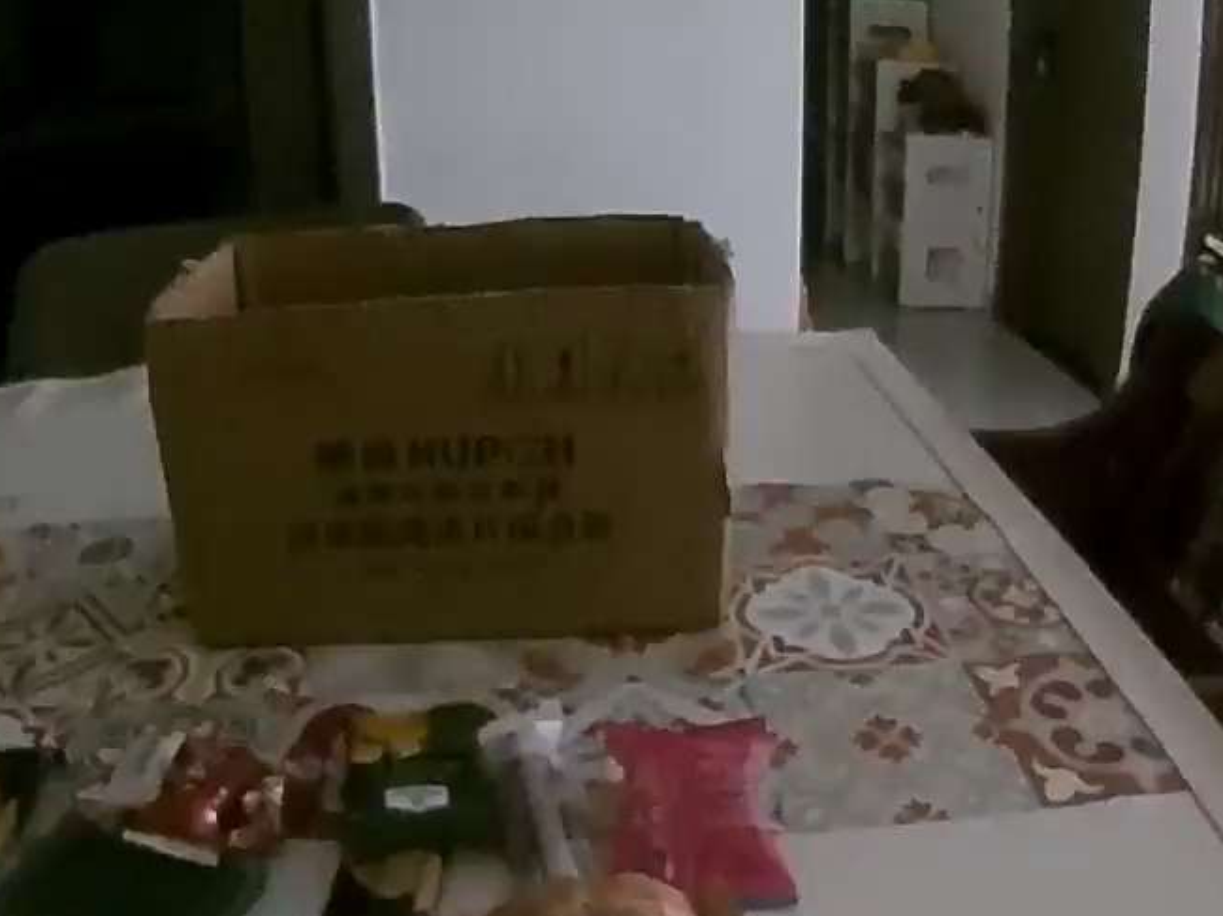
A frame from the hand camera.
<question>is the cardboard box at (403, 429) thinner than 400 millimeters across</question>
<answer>yes</answer>
